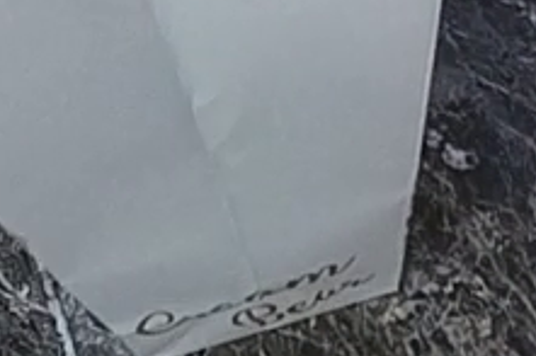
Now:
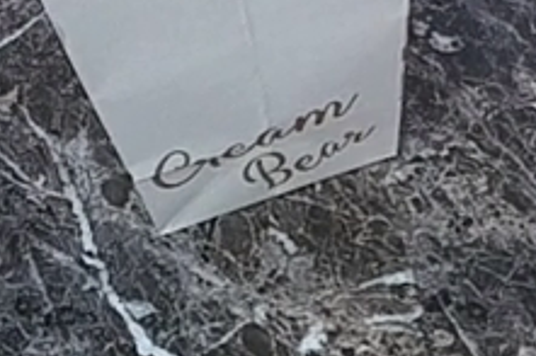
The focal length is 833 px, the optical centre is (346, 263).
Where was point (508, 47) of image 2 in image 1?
[526, 165]
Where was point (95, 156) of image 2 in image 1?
hidden
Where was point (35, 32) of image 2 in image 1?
hidden
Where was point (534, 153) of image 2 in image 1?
out of view
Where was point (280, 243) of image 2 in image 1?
out of view
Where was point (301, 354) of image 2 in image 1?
out of view
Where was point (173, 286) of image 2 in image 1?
out of view
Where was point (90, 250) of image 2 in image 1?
out of view
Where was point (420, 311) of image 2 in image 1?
out of view
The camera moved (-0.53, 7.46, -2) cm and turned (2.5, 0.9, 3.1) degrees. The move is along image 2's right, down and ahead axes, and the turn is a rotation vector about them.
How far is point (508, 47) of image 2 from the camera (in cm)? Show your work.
Same point in image 1: (526, 165)
Lens distortion: too large to triangulate
Depth by eye ≈ 40.0 cm
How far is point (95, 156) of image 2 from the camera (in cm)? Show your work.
Same point in image 1: hidden, so can't triangulate
Depth by eye ≈ 37.6 cm
